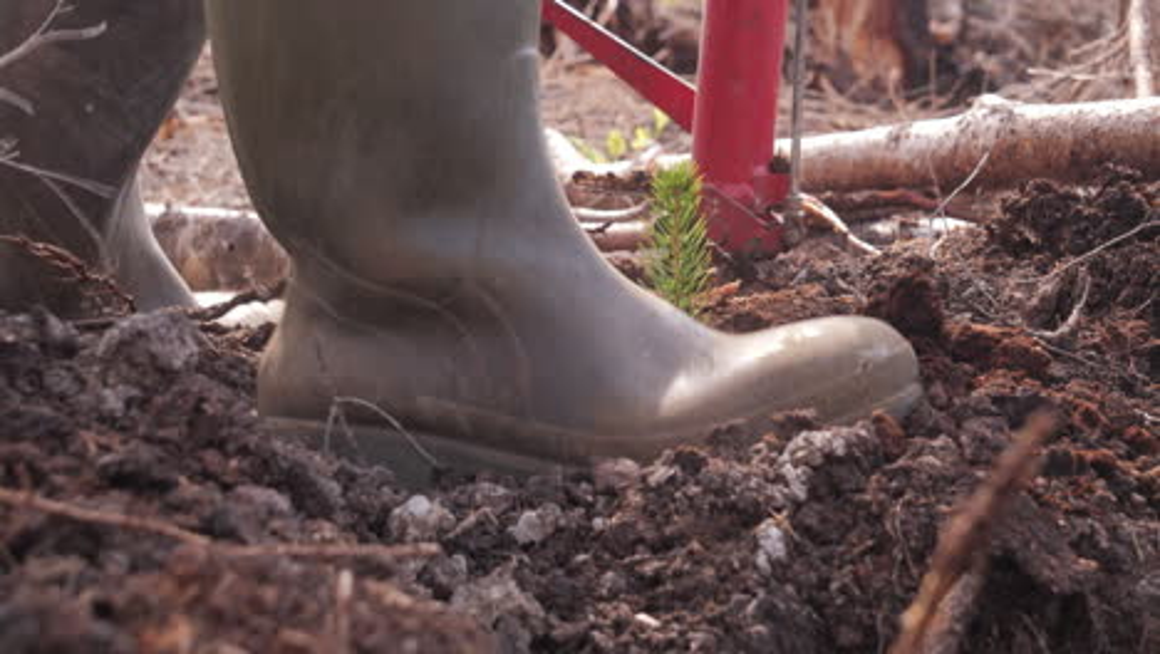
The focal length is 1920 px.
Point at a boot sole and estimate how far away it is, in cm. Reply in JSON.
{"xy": [464, 454], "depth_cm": 86.7}
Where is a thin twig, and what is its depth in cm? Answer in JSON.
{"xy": [392, 424], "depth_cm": 86.9}
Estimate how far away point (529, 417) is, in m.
0.854
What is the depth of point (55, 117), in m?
1.007
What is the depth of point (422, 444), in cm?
86.9
